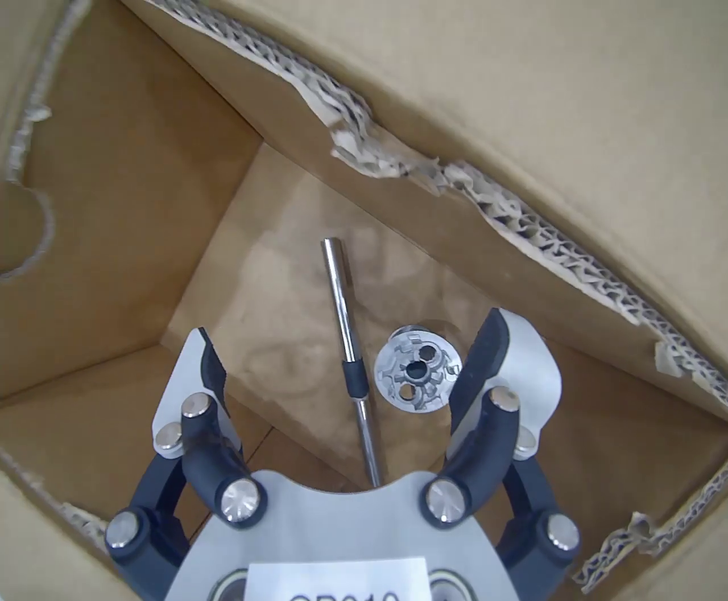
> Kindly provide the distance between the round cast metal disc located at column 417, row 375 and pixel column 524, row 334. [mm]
Roughly 142 mm
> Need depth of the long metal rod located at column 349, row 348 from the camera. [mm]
Roughly 228 mm
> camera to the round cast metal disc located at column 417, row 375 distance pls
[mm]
Roughly 217 mm
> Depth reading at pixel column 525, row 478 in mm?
Roughly 73 mm
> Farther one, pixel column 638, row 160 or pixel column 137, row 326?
Pixel column 137, row 326
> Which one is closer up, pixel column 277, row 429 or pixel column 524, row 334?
Pixel column 524, row 334
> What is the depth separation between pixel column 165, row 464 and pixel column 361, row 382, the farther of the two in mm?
Roughly 158 mm
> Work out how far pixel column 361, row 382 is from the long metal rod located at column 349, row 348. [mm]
Roughly 32 mm
